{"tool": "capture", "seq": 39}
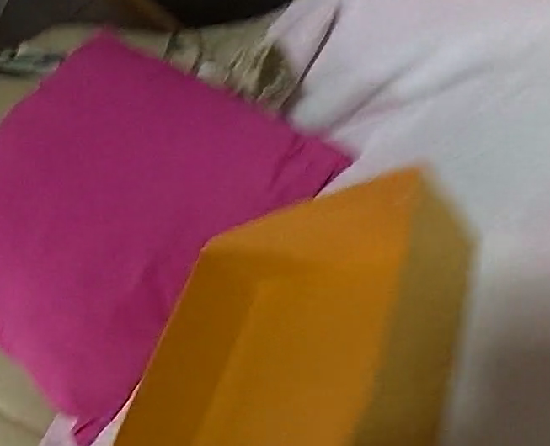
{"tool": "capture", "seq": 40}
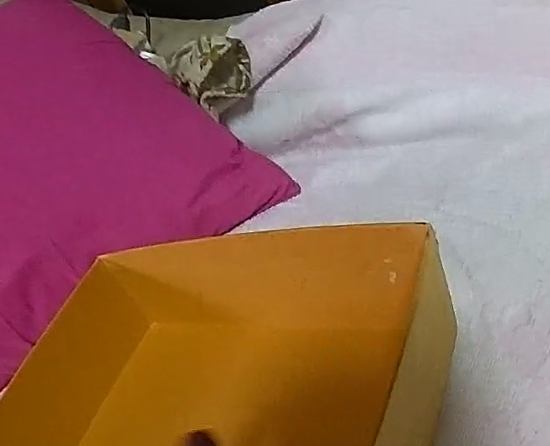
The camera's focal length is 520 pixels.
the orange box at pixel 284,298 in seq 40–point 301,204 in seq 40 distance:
15cm.
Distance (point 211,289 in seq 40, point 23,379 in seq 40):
11cm.
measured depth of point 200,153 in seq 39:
48cm.
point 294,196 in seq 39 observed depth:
47cm.
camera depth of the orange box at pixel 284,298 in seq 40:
26cm.
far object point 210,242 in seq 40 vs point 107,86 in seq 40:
Point 107,86 in seq 40.
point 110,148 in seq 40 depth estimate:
38cm.
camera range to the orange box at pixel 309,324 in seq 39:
34cm.
